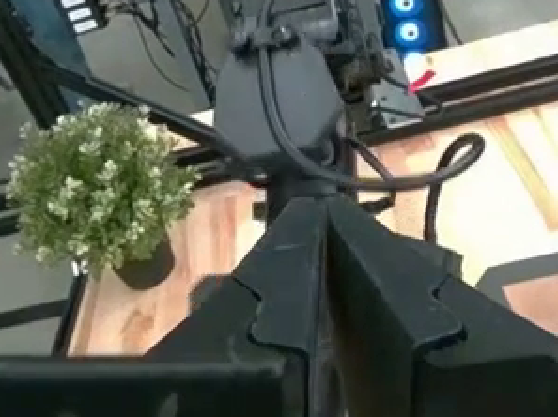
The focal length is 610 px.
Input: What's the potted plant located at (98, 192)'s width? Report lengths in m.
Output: 0.178 m
